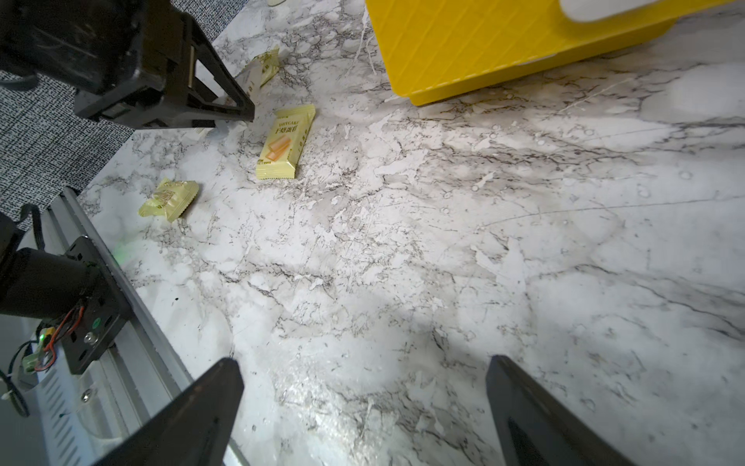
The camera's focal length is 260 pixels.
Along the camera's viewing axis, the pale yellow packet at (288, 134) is 293 mm out.
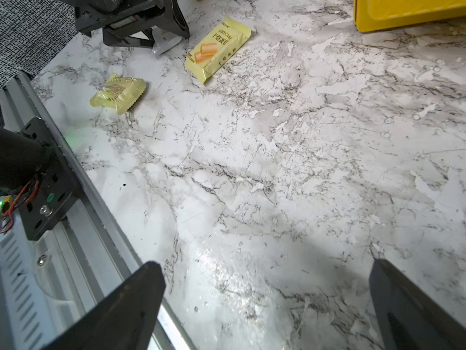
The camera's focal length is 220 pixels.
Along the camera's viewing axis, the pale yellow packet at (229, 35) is 277 mm out.
